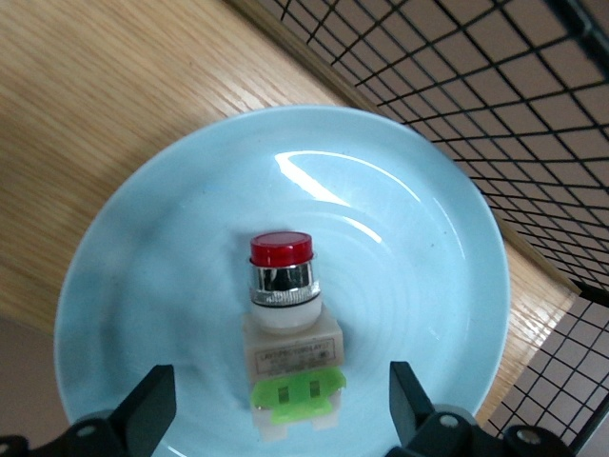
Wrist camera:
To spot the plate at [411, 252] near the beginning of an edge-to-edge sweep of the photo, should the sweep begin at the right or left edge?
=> right
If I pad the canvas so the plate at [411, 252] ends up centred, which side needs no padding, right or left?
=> left
